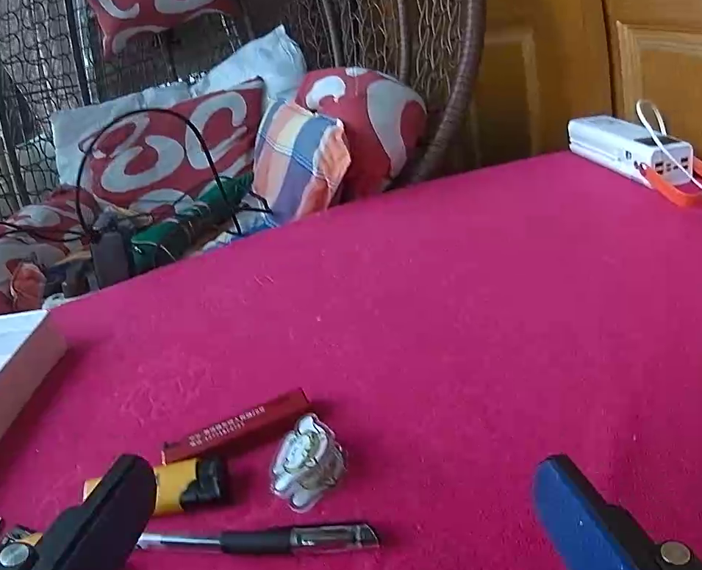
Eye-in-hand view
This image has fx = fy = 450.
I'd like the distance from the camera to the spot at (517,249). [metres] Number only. 0.314
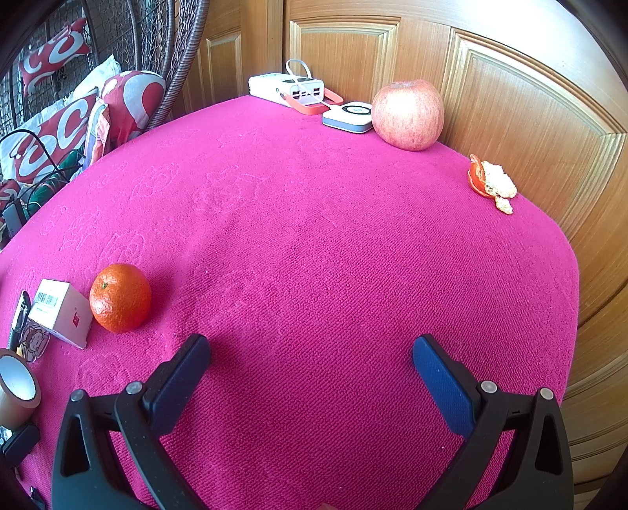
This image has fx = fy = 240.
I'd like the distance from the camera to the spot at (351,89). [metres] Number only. 0.313
